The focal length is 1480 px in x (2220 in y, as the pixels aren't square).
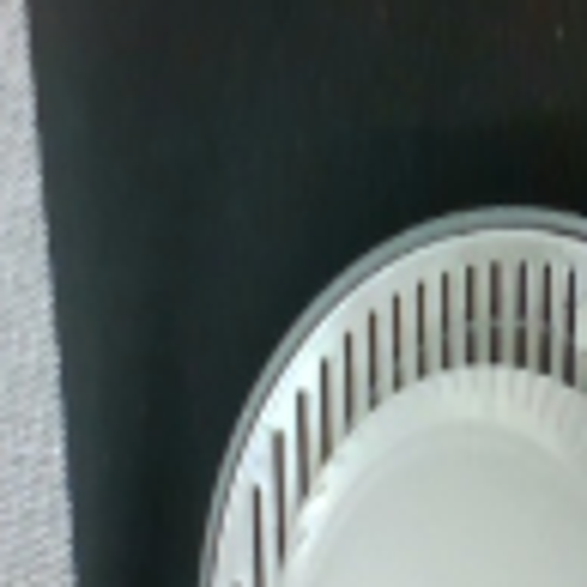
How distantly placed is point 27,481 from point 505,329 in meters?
0.128

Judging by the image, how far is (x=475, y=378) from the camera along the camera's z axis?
0.334 meters

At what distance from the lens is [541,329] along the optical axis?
340 millimetres

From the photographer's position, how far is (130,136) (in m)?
0.363

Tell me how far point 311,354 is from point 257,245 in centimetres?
3.0

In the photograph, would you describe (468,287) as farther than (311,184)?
No

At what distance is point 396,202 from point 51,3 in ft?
0.286

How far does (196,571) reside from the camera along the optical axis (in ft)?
1.268

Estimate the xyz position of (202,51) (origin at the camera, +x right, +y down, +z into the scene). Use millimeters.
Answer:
(-21, -38, 356)

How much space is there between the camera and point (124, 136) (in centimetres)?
36.3

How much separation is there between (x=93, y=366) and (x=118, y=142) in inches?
1.56

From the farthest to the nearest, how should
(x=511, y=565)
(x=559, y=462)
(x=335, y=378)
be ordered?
1. (x=335, y=378)
2. (x=559, y=462)
3. (x=511, y=565)

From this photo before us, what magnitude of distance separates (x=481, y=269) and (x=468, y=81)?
0.034 meters

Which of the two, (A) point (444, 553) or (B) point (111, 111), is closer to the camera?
(A) point (444, 553)

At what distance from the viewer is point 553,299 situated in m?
0.338

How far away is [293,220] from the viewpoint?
1.193 feet

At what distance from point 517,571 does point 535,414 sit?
0.177 ft

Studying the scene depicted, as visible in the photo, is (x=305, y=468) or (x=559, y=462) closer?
(x=559, y=462)

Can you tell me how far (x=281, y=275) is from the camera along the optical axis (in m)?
0.367

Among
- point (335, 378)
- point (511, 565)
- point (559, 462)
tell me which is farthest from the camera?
point (335, 378)

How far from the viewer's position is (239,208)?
0.364 meters

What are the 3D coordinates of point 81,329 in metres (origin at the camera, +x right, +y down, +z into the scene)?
(-0.052, 0.006, 0.375)

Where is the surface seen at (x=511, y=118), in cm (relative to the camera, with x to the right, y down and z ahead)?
(5.2, -2.8, 35.4)
